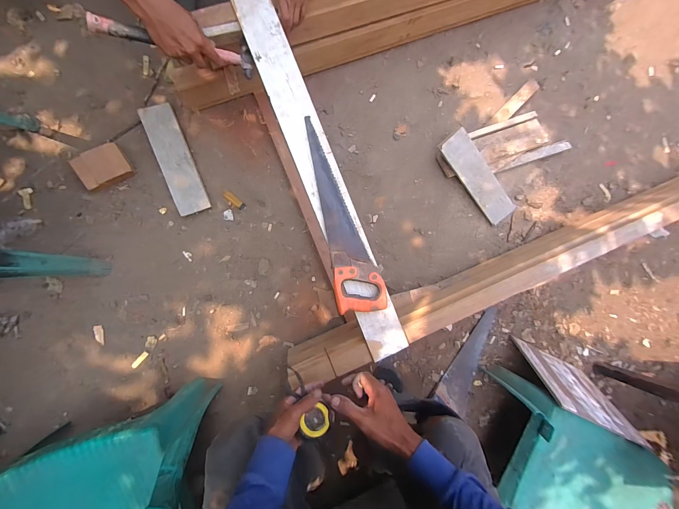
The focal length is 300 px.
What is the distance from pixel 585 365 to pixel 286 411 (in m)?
1.040

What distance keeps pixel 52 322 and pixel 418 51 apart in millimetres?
1413

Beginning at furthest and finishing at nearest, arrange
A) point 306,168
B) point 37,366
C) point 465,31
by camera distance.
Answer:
point 465,31 → point 37,366 → point 306,168

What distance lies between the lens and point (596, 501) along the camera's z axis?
0.756 metres

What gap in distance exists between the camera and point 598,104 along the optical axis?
105.7 centimetres

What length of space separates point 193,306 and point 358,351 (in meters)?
0.539

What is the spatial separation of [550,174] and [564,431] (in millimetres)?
804

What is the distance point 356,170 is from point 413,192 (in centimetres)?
20.3

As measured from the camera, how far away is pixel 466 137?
0.917 meters

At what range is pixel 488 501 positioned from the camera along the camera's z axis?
0.404m

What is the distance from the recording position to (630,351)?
1.012 metres

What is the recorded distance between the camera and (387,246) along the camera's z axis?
100.7 cm

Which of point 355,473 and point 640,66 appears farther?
point 640,66

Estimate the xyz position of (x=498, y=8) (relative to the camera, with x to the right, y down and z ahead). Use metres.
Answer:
(0.517, -0.801, 0.971)

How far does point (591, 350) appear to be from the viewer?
1009mm

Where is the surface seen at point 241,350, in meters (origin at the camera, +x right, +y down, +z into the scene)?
(-0.303, 0.300, 0.928)

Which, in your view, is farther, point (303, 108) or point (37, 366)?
point (37, 366)

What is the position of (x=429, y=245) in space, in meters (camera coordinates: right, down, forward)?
(0.305, -0.030, 1.009)

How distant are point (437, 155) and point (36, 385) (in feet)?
4.528

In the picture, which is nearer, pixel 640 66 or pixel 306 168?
pixel 306 168

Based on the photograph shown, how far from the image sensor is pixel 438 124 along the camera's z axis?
1.009 meters

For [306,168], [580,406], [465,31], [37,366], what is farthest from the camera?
[465,31]

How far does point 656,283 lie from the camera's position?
1.034 meters
